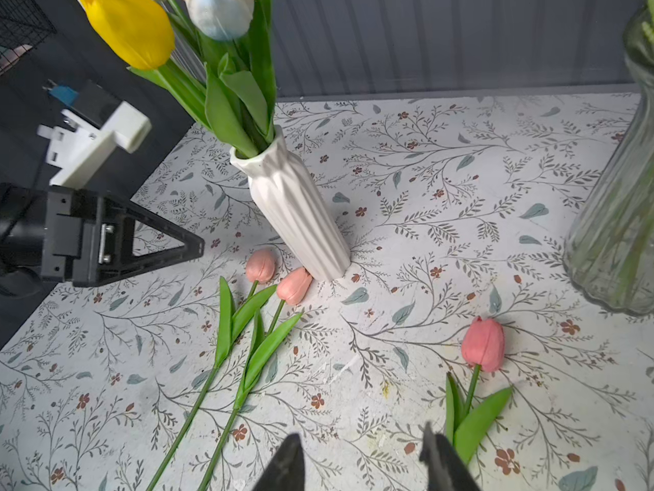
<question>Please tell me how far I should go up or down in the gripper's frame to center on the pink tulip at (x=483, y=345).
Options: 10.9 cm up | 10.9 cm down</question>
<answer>10.9 cm down</answer>
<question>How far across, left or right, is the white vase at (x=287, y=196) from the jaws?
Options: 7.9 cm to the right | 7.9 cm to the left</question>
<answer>7.9 cm to the left</answer>
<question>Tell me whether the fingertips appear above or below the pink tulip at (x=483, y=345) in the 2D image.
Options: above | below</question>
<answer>below</answer>
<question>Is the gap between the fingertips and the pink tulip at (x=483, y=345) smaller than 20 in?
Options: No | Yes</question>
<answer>Yes</answer>
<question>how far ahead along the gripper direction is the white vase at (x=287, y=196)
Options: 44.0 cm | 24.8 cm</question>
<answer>24.8 cm</answer>
